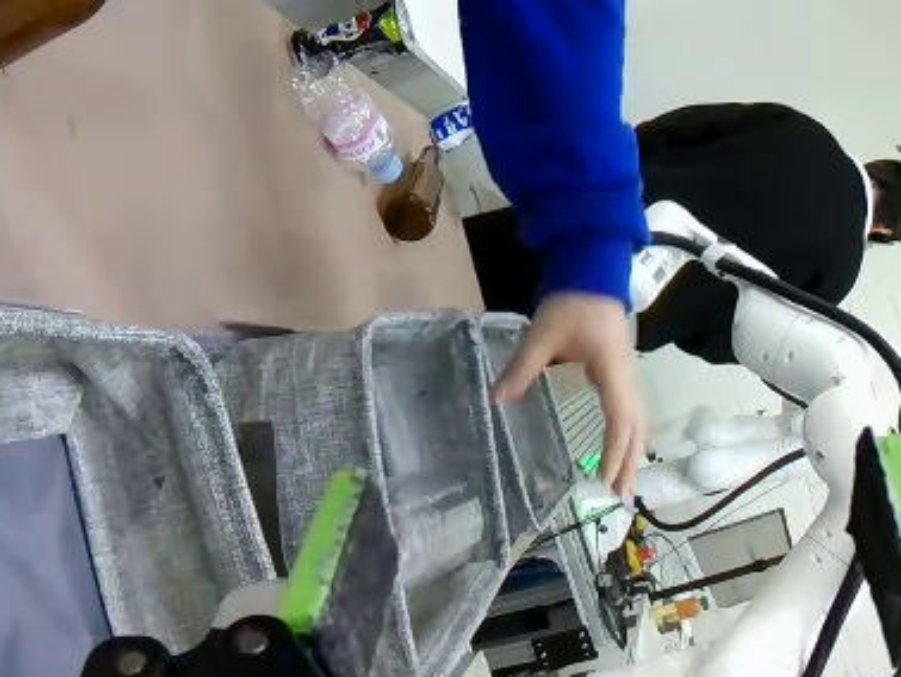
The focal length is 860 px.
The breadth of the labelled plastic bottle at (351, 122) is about 56 mm.
